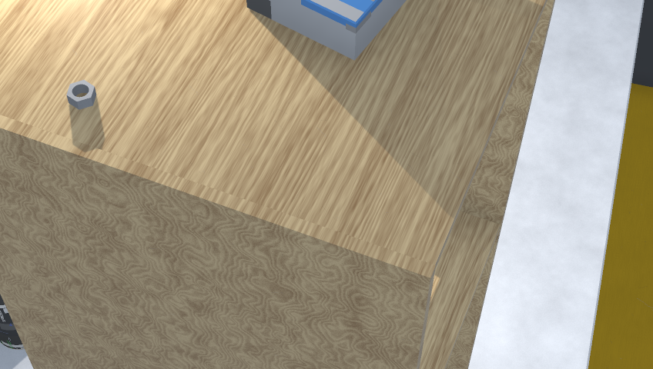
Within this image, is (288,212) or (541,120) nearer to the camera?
(288,212)

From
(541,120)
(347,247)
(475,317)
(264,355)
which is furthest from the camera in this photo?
(541,120)

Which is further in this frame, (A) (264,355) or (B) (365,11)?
(A) (264,355)

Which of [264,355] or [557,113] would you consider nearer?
[264,355]

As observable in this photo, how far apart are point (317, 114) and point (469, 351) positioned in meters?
0.513

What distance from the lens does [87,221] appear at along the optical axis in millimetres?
624

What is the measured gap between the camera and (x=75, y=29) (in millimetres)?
621

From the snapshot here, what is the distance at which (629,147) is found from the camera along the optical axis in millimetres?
2391

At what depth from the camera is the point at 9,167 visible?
611 millimetres

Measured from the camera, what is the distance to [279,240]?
1.833ft

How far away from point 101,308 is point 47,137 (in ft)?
0.541

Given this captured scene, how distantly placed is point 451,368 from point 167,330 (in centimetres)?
45.3

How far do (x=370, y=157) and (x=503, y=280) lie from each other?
0.629 metres

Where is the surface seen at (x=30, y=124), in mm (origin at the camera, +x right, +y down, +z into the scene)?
(-150, -31, 583)

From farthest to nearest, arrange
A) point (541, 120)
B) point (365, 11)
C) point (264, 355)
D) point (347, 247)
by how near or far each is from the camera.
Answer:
1. point (541, 120)
2. point (264, 355)
3. point (365, 11)
4. point (347, 247)

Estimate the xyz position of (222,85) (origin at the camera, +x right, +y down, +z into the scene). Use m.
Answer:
(-0.054, -0.051, 0.599)

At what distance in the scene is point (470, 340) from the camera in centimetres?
103.1

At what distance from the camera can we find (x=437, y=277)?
848 millimetres

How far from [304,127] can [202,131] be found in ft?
0.168

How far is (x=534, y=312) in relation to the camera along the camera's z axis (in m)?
1.150

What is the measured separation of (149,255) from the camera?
627 millimetres

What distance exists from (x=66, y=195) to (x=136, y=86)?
0.070 meters

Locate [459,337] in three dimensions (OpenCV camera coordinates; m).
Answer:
(0.119, 0.137, 1.033)
